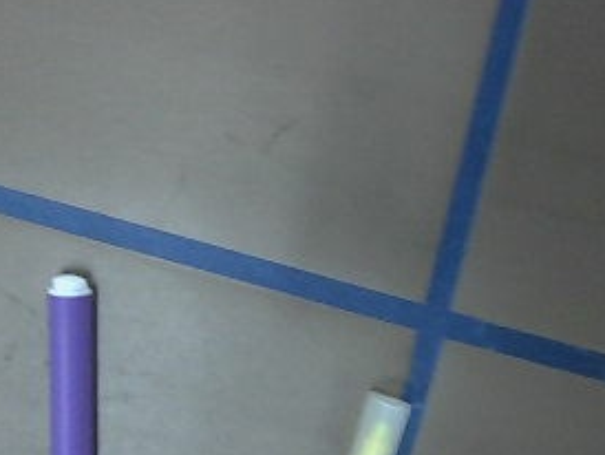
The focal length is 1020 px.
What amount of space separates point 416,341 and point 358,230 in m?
0.046

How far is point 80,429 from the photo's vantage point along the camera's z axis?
0.372 meters

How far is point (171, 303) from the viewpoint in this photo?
376 millimetres

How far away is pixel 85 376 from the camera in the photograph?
1.215ft

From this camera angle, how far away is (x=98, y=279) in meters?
0.376

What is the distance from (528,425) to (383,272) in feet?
0.258

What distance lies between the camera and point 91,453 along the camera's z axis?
377 mm

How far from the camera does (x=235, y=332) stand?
37.6 cm

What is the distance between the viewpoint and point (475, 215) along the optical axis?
1.213ft

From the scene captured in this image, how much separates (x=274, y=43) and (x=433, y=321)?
0.115 meters

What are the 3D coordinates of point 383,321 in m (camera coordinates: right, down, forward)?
(0.030, 0.035, 0.374)

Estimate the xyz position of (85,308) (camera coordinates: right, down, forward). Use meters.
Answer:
(-0.078, 0.029, 0.367)

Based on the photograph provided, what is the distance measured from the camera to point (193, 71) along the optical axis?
368 mm

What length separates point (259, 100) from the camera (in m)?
0.368

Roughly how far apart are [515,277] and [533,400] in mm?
47

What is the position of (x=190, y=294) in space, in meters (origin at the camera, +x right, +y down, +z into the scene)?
(-0.041, 0.025, 0.375)

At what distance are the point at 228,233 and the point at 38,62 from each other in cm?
9.1

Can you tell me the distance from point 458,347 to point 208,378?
93mm
